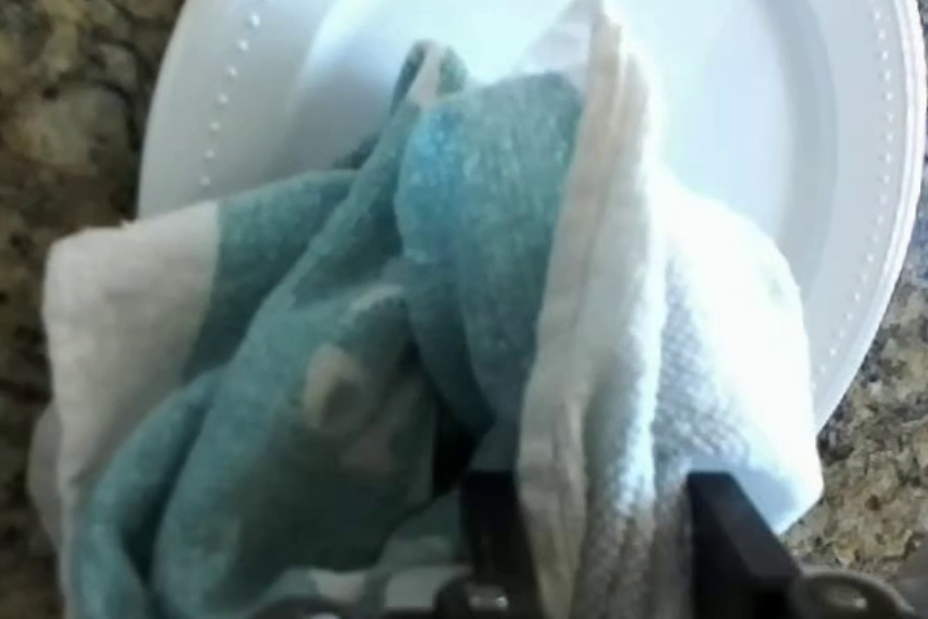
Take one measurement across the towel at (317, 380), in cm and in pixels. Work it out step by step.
Real size ≈ 11.8 cm
Edge pixels: (52, 368), (809, 405)
Size in the image = √((809 - 52)² + (405 - 368)²) = 758 px
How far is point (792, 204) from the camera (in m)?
0.27
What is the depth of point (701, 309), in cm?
15.9
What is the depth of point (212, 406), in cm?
17.1
